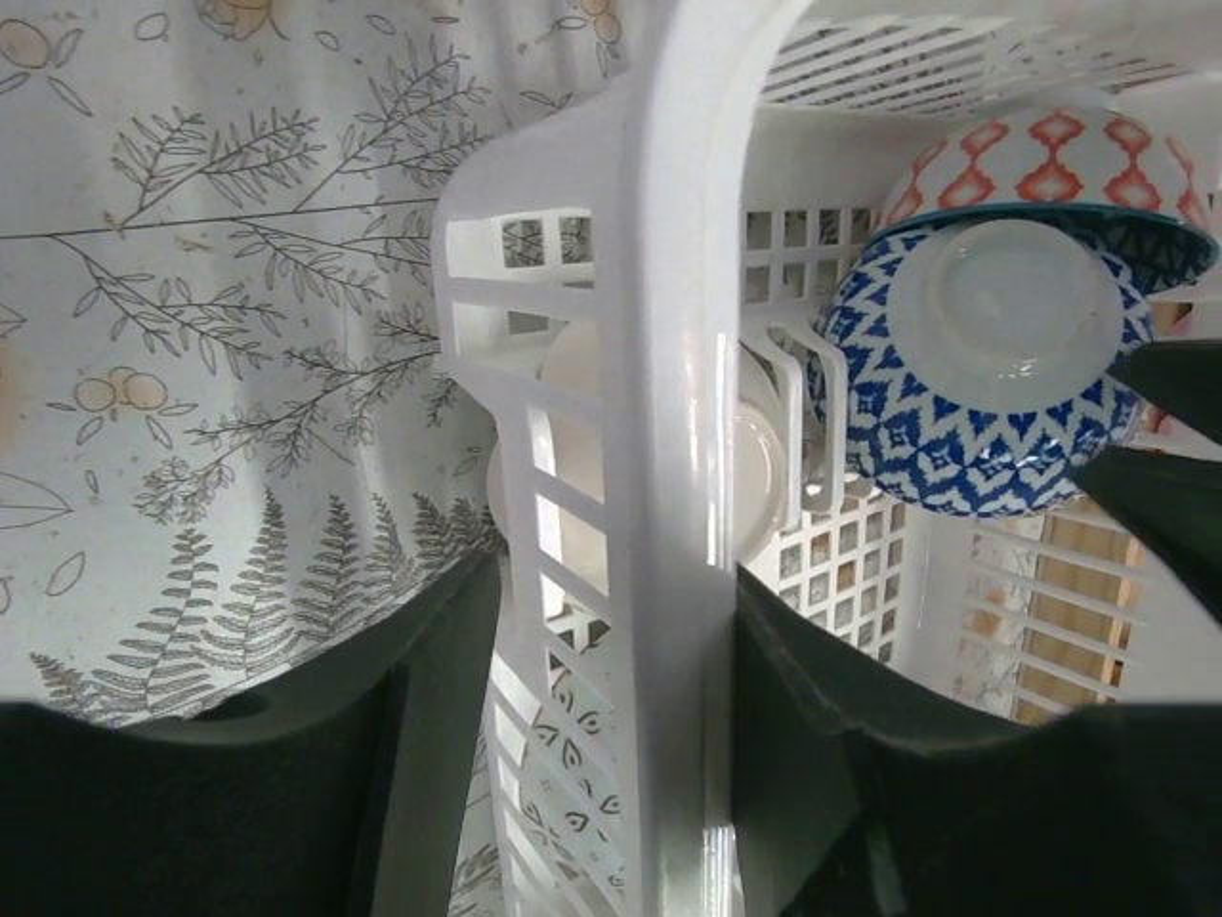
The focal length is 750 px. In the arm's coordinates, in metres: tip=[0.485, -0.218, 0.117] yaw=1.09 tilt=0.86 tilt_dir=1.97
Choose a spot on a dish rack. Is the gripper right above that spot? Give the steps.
Dish rack: pixel (673, 287)
Going straight down, the gripper lands at: (403, 462)
Offset right in the picture ≈ -0.015 m (measured parallel to the ground, though from here the point appears right of the landing spot)
Offset up in the picture ≈ 0.054 m
Picture right, in the arm's axes = (cos(yaw), sin(yaw)) = (cos(1.09), sin(1.09)) = (0.462, 0.887)
Picture up, in the arm's axes = (-sin(yaw), cos(yaw)) = (-0.887, 0.462)
Move = offset right · picture right + offset up · picture up = -0.015 · (0.462, 0.887) + 0.054 · (-0.887, 0.462) = (-0.055, 0.012) m
Goal = tip + move = (0.485, -0.218) + (-0.055, 0.012) = (0.430, -0.206) m
Length of the move = √((-0.055)² + 0.012²) = 0.056 m
Lined up (within 0.02 m)? 0.056 ≥ 0.02, so no
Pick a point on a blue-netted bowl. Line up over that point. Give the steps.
Blue-netted bowl: pixel (898, 449)
Going straight down, the gripper lands at: (403, 462)
Offset right in the picture ≈ 0.136 m
Offset up in the picture ≈ 0.001 m
Picture right, in the arm's axes = (cos(yaw), sin(yaw)) = (cos(1.09), sin(1.09)) = (0.462, 0.887)
Picture up, in the arm's axes = (-sin(yaw), cos(yaw)) = (-0.887, 0.462)
Move = offset right · picture right + offset up · picture up = 0.136 · (0.462, 0.887) + 0.001 · (-0.887, 0.462) = (0.062, 0.121) m
Goal = tip + move = (0.485, -0.218) + (0.062, 0.121) = (0.547, -0.097) m
Length of the move = √(0.062² + 0.121²) = 0.136 m
Lined up before the move (within 0.02 m)? 0.136 ≥ 0.02, so no
